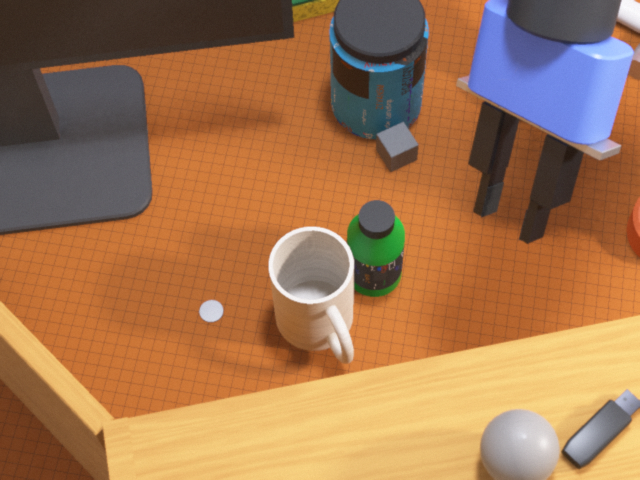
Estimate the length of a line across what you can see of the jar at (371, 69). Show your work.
Real size: about 8.4 cm
Endpoints: (330, 69), (424, 69)
Size in pixels = 424 - 330 = 94 px
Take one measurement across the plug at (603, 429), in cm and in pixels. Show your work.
Real size: about 1.7 cm
Endpoints: (591, 417), (613, 439)
Size in pixels = sqrt((613 - 591)^2 + (439 - 417)^2) = 31 px
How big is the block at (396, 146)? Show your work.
Real size: about 3.7 cm
Endpoints: (388, 129), (405, 164)
Size in pixels = sqrt((405 - 388)^2 + (164 - 129)^2) = 39 px
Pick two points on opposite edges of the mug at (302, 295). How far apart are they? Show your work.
Real size: about 6.5 cm
Endpoints: (273, 295), (352, 295)
Size in pixels = 352 - 273 = 79 px
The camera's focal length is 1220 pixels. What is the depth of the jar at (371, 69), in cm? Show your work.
Distance = focal length * real size / size in pixels = 1220 * 8.4 / 94 = 109.0 cm
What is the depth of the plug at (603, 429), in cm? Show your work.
Distance = focal length * real size / size in pixels = 1220 * 1.7 / 31 = 66.9 cm
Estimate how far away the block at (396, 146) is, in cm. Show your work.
Distance = focal length * real size / size in pixels = 1220 * 3.7 / 39 = 115.7 cm
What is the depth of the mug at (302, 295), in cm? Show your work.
Distance = focal length * real size / size in pixels = 1220 * 6.5 / 79 = 100.4 cm
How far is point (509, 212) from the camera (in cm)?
112.2
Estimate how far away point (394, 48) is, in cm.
104.1
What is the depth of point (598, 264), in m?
1.10
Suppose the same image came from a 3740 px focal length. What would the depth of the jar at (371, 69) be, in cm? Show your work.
Distance = focal length * real size / size in pixels = 3740 * 8.4 / 94 = 334.2 cm
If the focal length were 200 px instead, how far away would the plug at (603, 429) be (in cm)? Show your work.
Distance = focal length * real size / size in pixels = 200 * 1.7 / 31 = 11.0 cm
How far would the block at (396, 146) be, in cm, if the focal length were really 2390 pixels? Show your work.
Distance = focal length * real size / size in pixels = 2390 * 3.7 / 39 = 226.7 cm
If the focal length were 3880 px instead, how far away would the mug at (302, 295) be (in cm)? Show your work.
Distance = focal length * real size / size in pixels = 3880 * 6.5 / 79 = 319.2 cm
